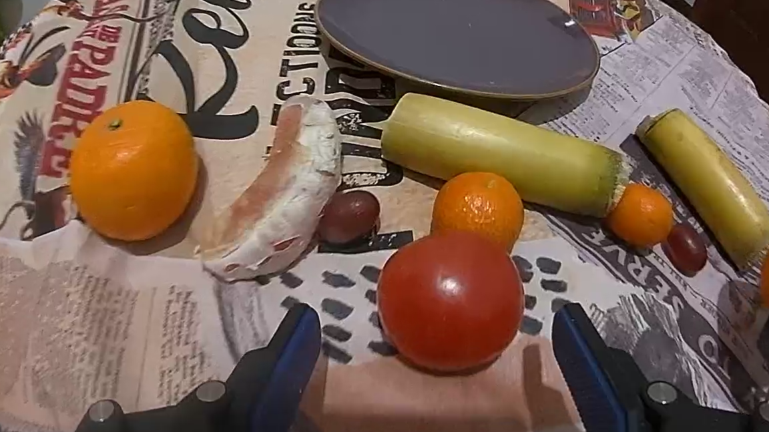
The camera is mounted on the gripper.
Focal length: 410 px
1. If you're looking at the big orange near (136, 158) in the image and want to look at the red tomato near (450, 290) next, which way do you shift your gaze, left or right?
right
2. For the big orange near (136, 158) to come early in a sideways sweep across the picture, which side should the sweep start on, left or right?
left
